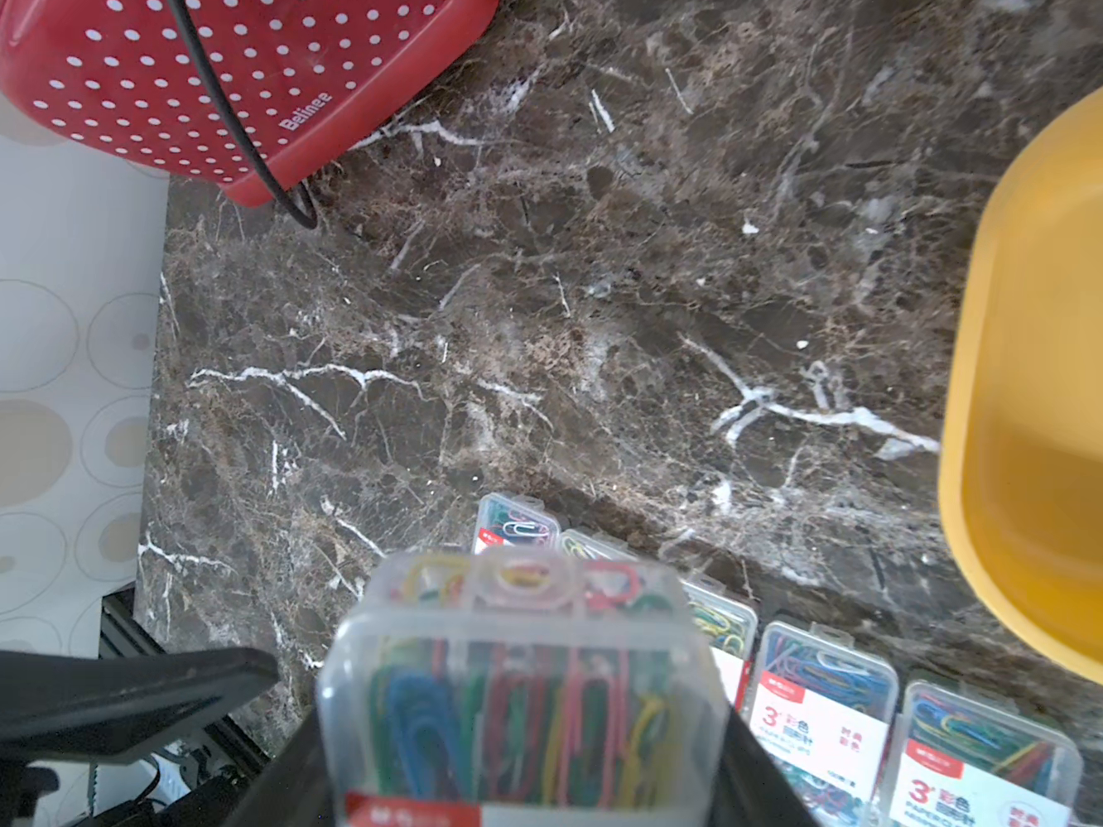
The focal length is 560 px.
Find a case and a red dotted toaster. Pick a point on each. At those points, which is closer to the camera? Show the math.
Case: at (520, 698), depth ≈ 6.6 cm
Red dotted toaster: at (333, 2), depth ≈ 29.0 cm
Compare the depths: 6.6 < 29.0
Closer to the camera: case
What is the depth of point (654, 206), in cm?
29.1
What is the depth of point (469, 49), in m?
0.353
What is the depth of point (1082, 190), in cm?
19.6
